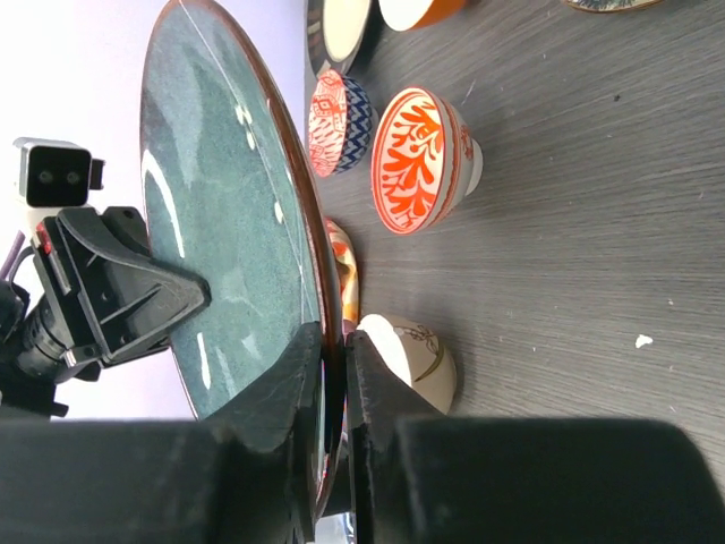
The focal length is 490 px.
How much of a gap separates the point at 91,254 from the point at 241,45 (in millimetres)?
198

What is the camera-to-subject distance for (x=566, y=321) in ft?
1.05

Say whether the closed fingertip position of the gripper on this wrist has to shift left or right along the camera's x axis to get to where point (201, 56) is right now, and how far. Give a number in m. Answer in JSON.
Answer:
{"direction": "left", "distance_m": 0.053}

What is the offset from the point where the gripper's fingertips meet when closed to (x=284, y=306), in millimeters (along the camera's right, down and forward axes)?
(-22, -6, 42)

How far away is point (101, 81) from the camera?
0.74 meters

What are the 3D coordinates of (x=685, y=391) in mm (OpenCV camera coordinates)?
(164, 61, 252)

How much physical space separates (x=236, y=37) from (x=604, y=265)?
9.55 inches

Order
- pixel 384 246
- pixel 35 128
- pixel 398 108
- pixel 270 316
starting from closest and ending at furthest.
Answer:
pixel 270 316
pixel 398 108
pixel 384 246
pixel 35 128

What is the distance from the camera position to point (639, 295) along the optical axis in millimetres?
275

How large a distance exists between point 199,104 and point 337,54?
0.48 m

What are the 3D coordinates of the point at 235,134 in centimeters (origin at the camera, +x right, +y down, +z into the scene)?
(-4.9, -5.3, 18.7)

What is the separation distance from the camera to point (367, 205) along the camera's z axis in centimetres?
58.5

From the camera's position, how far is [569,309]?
0.32 metres

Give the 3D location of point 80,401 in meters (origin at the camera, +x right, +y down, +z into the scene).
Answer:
(-0.442, 0.204, 0.746)

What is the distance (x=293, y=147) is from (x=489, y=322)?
11.60 inches

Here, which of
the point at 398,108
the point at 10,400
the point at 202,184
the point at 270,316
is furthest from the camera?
the point at 398,108

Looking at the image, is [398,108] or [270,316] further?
[398,108]

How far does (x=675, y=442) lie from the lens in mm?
34

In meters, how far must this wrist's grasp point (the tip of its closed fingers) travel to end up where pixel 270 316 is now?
0.06

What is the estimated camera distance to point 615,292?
28.8 centimetres

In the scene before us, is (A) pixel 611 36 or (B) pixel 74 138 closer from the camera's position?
(A) pixel 611 36

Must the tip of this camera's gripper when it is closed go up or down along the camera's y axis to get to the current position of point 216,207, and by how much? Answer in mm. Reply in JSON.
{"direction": "up", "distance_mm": 49}

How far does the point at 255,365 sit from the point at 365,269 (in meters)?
0.38

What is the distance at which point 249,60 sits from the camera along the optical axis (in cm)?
14.9

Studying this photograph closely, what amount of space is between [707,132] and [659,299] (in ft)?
0.28

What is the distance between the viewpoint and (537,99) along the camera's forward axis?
0.34 m

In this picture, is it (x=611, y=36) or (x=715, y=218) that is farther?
(x=611, y=36)
